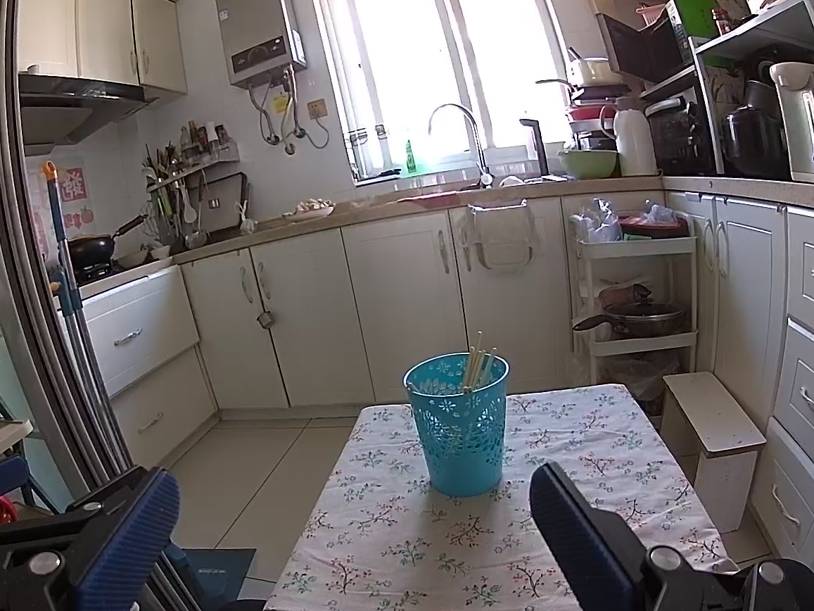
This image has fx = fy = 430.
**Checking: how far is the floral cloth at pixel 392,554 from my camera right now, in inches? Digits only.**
18

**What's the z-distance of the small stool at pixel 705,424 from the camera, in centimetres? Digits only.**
72

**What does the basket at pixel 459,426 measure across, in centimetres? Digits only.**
11

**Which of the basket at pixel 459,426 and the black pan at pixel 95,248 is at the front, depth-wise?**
basket

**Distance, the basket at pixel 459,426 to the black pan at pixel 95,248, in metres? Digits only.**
1.62

